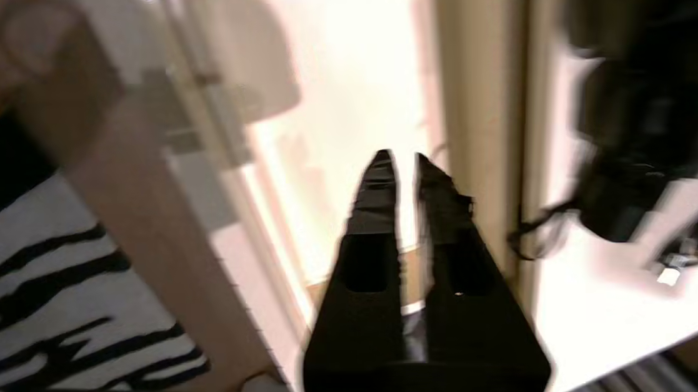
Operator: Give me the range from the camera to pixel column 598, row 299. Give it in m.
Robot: 0.326 m.
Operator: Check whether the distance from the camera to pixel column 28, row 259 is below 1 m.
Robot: Yep.
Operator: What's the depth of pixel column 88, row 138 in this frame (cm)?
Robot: 56.2 cm.
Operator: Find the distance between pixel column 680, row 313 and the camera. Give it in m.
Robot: 0.393 m.
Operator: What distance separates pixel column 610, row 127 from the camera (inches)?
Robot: 8.3 in.
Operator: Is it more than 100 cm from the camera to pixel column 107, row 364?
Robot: Nope.
